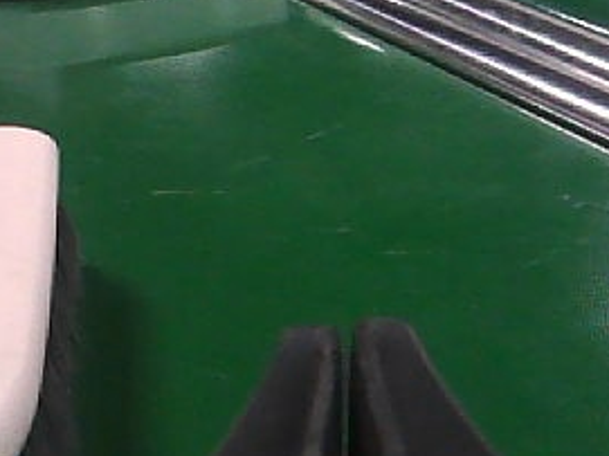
What's the z-distance of the belt at pixel 562,302 from the camera in m?

0.371 m

From the camera, how far is pixel 176,183 in m?

0.439 m

Is it the case that pixel 313,81 is closer to the camera than pixel 455,254? (Y/N)

N

Along the viewing direction, how far away is pixel 549,228 in m?

0.406 m

Depth reading at pixel 52,306 in m?

0.302 m

Is the camera more than 1.1 m away from pixel 329,106? (Y/N)

N

How far is pixel 23,248 from where the picture was taken in m?

0.308 m

Using depth, how far is the belt at pixel 562,302 from pixel 313,81 in m?

0.184 m

